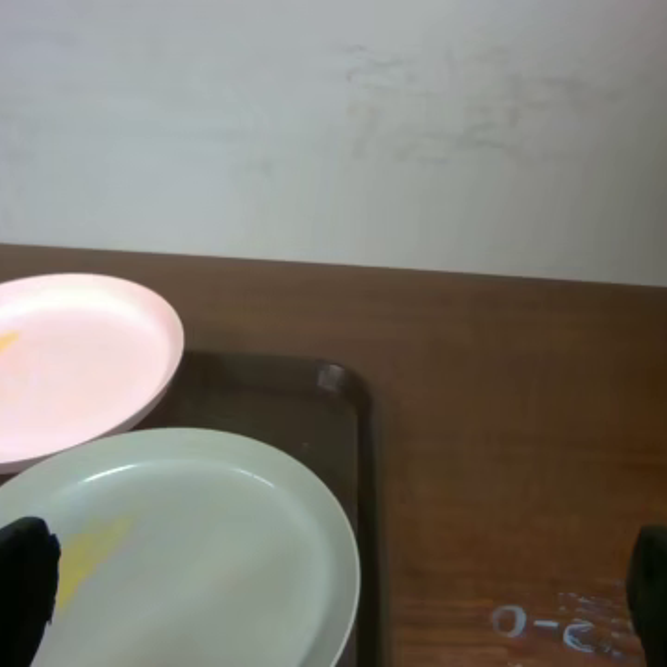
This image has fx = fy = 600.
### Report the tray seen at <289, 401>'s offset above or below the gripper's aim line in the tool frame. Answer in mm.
You'd move 142 mm down.

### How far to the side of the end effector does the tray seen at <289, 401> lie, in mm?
Approximately 35 mm to the left.

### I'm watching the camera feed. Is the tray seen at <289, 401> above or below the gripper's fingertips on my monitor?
In the photo, the tray seen at <289, 401> is above the gripper's fingertips.

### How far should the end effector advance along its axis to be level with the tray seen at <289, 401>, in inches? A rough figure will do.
I'd say 11 in.

